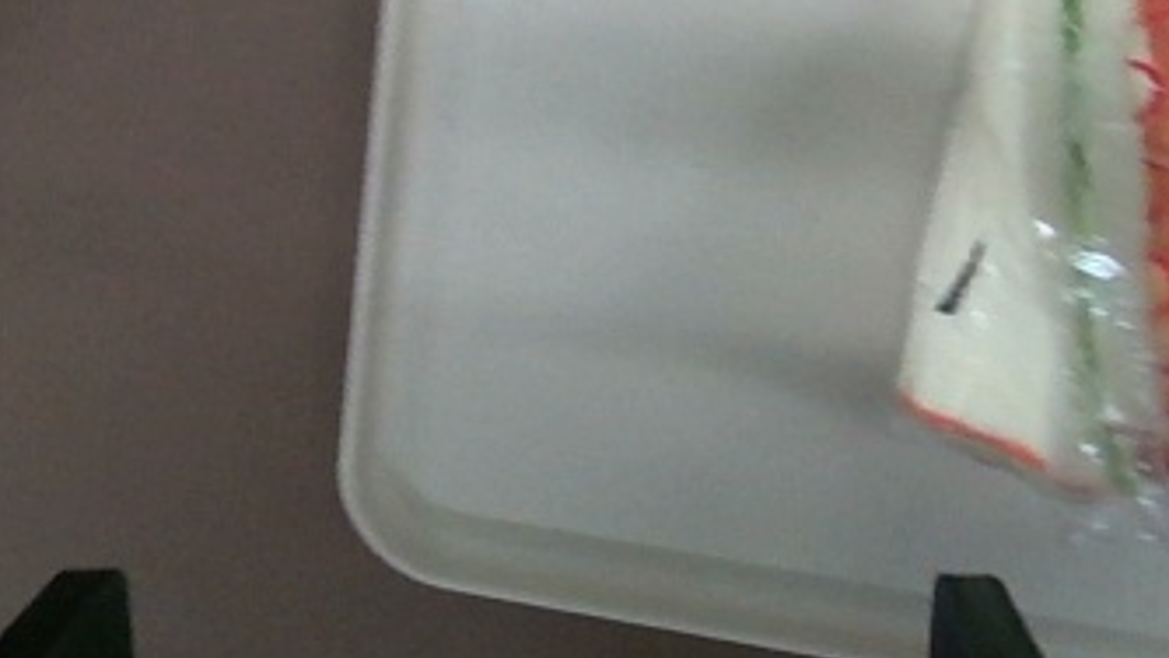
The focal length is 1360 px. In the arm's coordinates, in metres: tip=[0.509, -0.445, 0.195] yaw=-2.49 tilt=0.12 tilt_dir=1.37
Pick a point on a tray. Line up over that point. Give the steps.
Tray: pixel (635, 138)
Going straight down, the gripper lands at: (661, 174)
Gap right in the image ≈ -0.006 m
Gap up in the image ≈ 0.010 m
Image right, in the arm's axes = (cos(yaw), sin(yaw)) = (cos(-2.49), sin(-2.49)) = (-0.795, -0.606)
Image up, in the arm's axes = (-sin(yaw), cos(yaw)) = (0.606, -0.795)
Move = gap right · image right + gap up · image up = -0.006 · (-0.795, -0.606) + 0.010 · (0.606, -0.795) = (0.011, -0.004) m
New position = tip + move = (0.509, -0.445) + (0.011, -0.004) = (0.520, -0.449) m
Distance to move = √(0.011² + (-0.004)²) = 0.012 m
Already lined up (within 0.02 m)? 0.012 < 0.02, so yes
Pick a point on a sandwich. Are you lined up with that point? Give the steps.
Sandwich: pixel (1090, 201)
Going straight down, the gripper lands at: (661, 174)
Gap right in the image ≈ 0.096 m
Gap up in the image ≈ 0.010 m
Image right, in the arm's axes = (cos(yaw), sin(yaw)) = (cos(-2.49), sin(-2.49)) = (-0.795, -0.606)
Image up, in the arm's axes = (-sin(yaw), cos(yaw)) = (0.606, -0.795)
Move = gap right · image right + gap up · image up = 0.096 · (-0.795, -0.606) + 0.010 · (0.606, -0.795) = (-0.070, -0.066) m
New position = tip + move = (0.509, -0.445) + (-0.070, -0.066) = (0.439, -0.511) m
Distance to move = √((-0.070)² + (-0.066)²) = 0.096 m
Lined up (within 0.02 m)? 0.096 ≥ 0.02, so no
